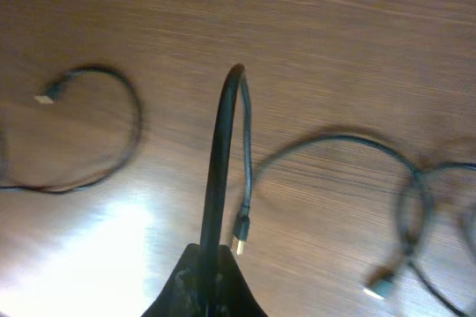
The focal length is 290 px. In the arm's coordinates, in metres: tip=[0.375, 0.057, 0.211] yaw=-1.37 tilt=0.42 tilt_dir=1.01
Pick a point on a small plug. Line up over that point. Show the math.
Small plug: at (380, 289)
Going straight down, the gripper lands at: (276, 157)
Gap right in the image ≈ 0.113 m
Gap up in the image ≈ -0.132 m
Image right, in the arm's axes = (cos(yaw), sin(yaw)) = (cos(-1.37), sin(-1.37)) = (0.199, -0.980)
Image up, in the arm's axes = (-sin(yaw), cos(yaw)) = (0.980, 0.199)
Move = gap right × image right + gap up × image up = 0.113 × (0.199, -0.980) + (-0.132) × (0.980, 0.199) = (-0.107, -0.137) m
New position = tip + move = (0.375, 0.057) + (-0.107, -0.137) = (0.268, -0.080) m
Length of the move = √((-0.107)² + (-0.137)²) = 0.174 m
Lined up before moving (within 0.02 m)? 0.174 ≥ 0.02, so no
